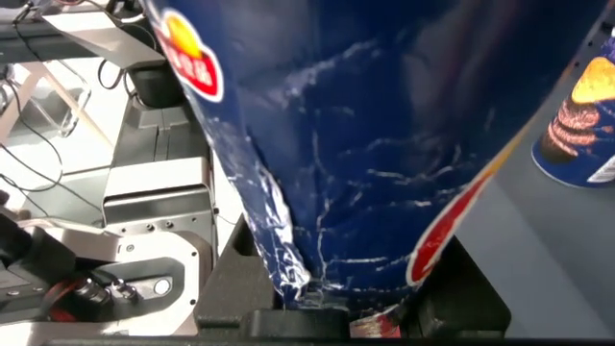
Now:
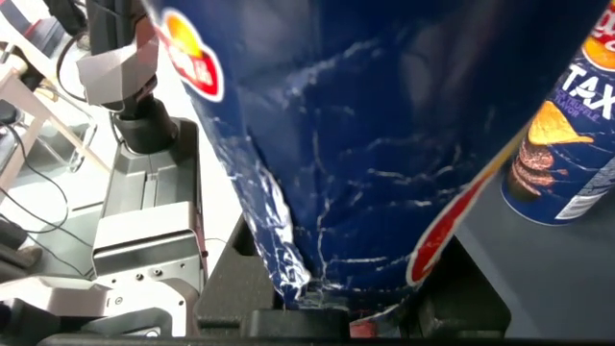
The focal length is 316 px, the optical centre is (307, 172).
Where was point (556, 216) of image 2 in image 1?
[589, 178]
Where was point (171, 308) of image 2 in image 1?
[183, 259]
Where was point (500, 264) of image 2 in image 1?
[530, 222]
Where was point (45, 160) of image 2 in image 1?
[38, 121]
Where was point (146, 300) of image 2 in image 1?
[158, 249]
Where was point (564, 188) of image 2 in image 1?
[605, 147]
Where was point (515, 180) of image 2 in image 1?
[551, 141]
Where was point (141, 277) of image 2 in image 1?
[152, 228]
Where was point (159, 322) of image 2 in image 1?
[172, 271]
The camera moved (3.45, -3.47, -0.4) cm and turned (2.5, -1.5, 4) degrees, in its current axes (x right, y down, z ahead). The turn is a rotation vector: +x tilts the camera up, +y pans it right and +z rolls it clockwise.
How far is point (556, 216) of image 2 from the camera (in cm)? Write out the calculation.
Same point in image 1: (589, 178)
Lens distortion: small
With the camera's turn undone = (589, 178) rotated by (-2.5, 1.5, -4) degrees = (605, 172)
Shift in x = 605 - 556 = 49 px
Pixels from centre = 605 - 307 = 298 px
Depth = (focal length × move right - pixels from centre × move ahead) / shift = (316 × 3.45 - 298 × (-0.4)) / 49 = (1090.2 - (-119.2)) / 49 = 1209.4 / 49 = 24.7 cm
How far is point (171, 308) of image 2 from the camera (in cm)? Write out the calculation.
Same point in image 1: (183, 259)
Lens distortion: small
With the camera's turn undone = (183, 259) rotated by (-2.5, 1.5, -4) degrees = (198, 281)
Shift in x = 198 - 171 = 27 px
Pixels from centre = 198 - 307 = -109 px
Depth = (focal length × move right - pixels from centre × move ahead) / shift = (316 × 3.45 - (-109) × (-0.4)) / 27 = (1090.2 - 43.6) / 27 = 1046.6 / 27 = 38.8 cm
